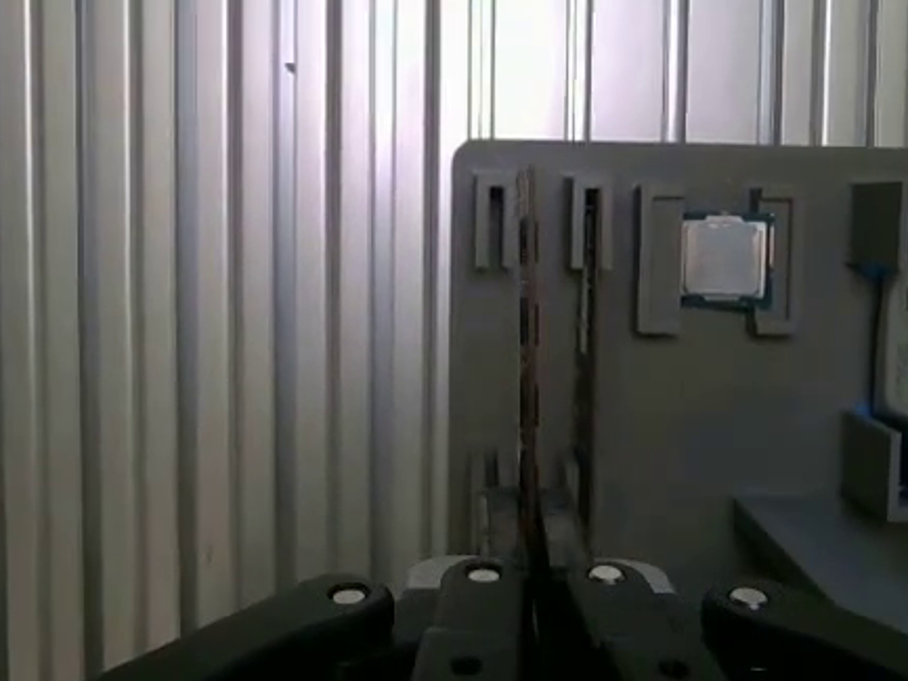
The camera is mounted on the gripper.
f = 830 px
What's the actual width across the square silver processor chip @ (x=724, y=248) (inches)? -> 1.3 in
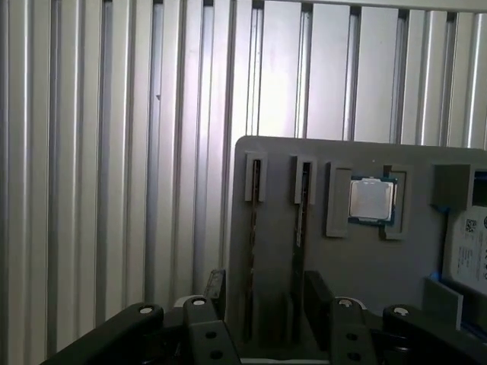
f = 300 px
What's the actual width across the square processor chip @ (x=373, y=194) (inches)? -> 1.3 in
